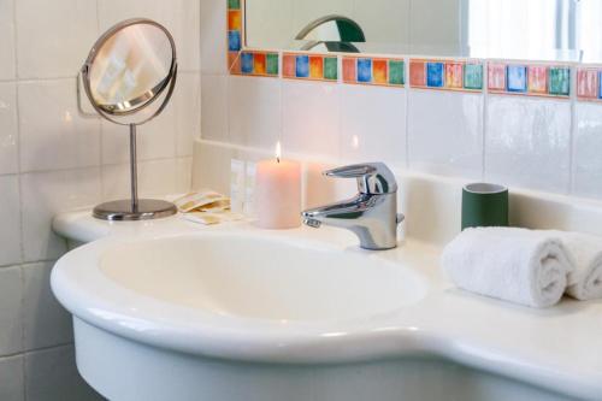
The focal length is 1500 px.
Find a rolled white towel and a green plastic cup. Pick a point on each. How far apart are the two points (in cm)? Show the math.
Rolled white towel: pixel (509, 265), depth ≈ 184.8 cm
Green plastic cup: pixel (484, 205), depth ≈ 200.3 cm
Difference across the image ≈ 7.5 cm
Depth difference = 200.3 - 184.8 = 15.5 cm
Straight-line distance = sqrt(difference across the image^2 + depth difference^2) = sqrt(7.5^2 + 15.5^2) = 17.2 cm
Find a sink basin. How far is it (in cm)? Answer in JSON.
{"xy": [261, 277], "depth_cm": 222.8}
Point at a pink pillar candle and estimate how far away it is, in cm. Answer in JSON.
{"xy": [278, 194], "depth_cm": 227.6}
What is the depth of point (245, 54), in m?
2.518
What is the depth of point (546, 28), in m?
2.001
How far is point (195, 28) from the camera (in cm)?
260.4
